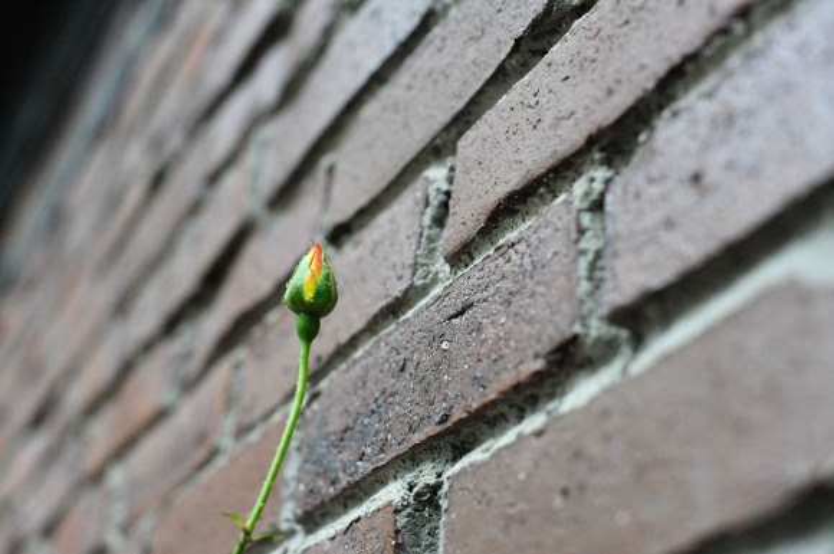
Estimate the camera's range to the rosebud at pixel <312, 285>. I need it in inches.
About 14.6 in.
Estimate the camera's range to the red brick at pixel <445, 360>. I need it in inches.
About 14.6 in.
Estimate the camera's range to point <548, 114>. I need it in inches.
About 14.3 in.
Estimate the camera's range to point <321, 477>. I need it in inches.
About 16.3 in.
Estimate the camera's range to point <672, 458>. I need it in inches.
About 11.4 in.
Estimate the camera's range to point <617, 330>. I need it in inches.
About 12.6 in.
